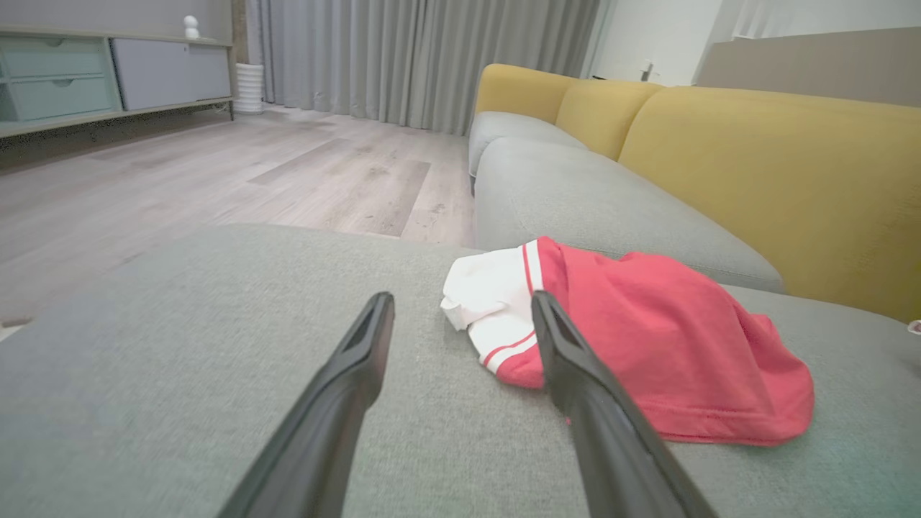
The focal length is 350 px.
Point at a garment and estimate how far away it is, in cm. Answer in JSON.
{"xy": [705, 367], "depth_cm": 23.0}
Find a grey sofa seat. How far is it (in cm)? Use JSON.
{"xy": [557, 193], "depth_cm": 79.0}
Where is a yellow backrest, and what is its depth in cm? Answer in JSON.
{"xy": [794, 166], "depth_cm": 73.0}
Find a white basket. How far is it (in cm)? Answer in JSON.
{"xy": [247, 103], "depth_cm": 260.9}
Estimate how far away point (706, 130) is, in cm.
102.5
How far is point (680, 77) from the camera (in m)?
1.68
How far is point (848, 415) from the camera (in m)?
0.26
